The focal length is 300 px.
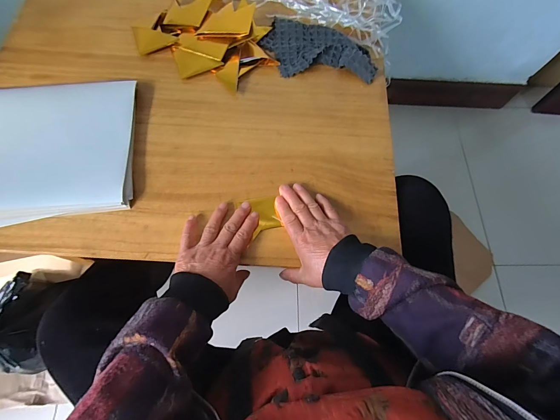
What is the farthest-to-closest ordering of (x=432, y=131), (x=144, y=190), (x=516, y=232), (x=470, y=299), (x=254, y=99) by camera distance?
(x=516, y=232) → (x=432, y=131) → (x=254, y=99) → (x=144, y=190) → (x=470, y=299)

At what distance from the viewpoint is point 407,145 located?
1.179 meters

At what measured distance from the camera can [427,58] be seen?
3.123 ft

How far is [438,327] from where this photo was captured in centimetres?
28.4

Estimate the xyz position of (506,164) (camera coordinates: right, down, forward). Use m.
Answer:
(0.954, -0.193, 1.249)

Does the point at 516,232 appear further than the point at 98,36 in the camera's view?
Yes

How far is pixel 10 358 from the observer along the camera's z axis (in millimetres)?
630

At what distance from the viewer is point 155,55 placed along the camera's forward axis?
52.0 centimetres

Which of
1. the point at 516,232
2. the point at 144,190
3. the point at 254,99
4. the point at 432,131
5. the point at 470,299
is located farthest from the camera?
the point at 516,232

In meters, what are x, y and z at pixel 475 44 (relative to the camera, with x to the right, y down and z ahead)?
(0.579, -0.491, 0.878)

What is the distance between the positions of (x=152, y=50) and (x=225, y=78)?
0.469ft

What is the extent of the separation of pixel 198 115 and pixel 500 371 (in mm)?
491

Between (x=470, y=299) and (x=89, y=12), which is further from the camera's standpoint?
(x=89, y=12)

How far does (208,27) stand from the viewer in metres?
0.498

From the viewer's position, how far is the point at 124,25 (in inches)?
21.47

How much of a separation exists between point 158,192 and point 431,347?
1.280 feet

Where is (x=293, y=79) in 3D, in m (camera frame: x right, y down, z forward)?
(0.024, -0.226, 0.512)

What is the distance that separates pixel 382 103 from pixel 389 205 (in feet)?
0.603

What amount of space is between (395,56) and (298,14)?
22.30 inches

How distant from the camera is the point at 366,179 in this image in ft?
1.473

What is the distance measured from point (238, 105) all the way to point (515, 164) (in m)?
1.297

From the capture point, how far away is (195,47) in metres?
0.510

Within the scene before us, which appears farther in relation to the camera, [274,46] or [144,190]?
[274,46]
